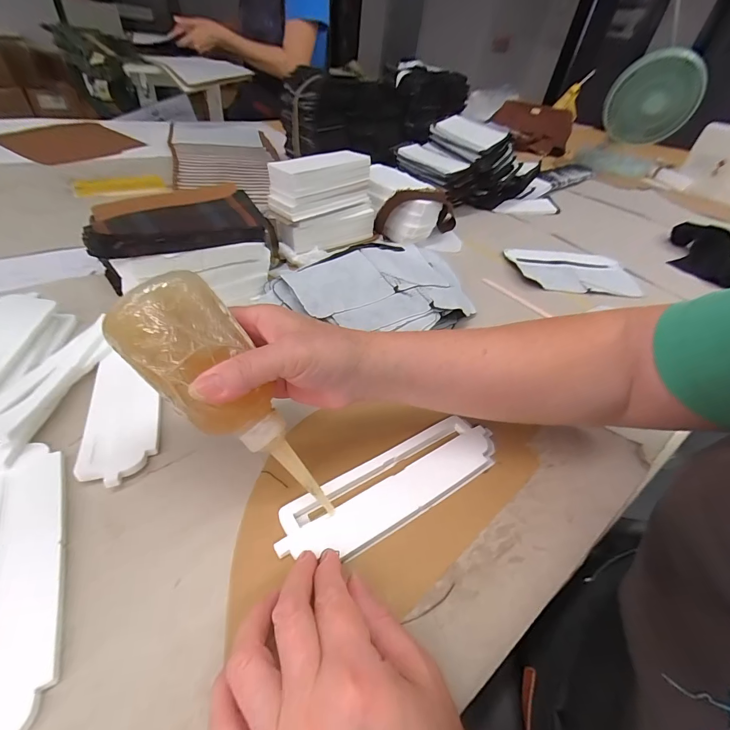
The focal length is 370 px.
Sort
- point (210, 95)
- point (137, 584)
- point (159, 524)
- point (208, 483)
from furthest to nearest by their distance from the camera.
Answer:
point (210, 95) > point (208, 483) > point (159, 524) > point (137, 584)

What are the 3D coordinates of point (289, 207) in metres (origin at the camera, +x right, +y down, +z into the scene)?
(-0.103, -0.214, 0.502)

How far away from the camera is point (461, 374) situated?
10.43 inches

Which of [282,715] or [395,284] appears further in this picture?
[395,284]

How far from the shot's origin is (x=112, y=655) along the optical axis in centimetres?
19.7

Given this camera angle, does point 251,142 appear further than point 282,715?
Yes

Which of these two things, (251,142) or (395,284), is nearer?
(395,284)

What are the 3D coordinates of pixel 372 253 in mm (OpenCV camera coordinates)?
(10, -140, 463)

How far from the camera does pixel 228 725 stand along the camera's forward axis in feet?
0.526

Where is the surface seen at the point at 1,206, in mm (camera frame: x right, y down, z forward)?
(-578, -251, 587)

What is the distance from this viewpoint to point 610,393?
273mm

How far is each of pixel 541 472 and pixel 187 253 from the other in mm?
391

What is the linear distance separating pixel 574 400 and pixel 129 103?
4.661ft

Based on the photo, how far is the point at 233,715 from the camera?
0.163 m

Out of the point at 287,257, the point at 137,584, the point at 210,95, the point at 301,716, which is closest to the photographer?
the point at 301,716

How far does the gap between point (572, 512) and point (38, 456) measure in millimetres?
402

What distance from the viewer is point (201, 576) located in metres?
0.230

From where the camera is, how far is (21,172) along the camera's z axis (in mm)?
664

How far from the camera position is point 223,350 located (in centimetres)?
22.1

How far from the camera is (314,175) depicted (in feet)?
1.604

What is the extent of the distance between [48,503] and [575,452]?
0.407m

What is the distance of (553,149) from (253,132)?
970 millimetres

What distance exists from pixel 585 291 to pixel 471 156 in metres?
0.372
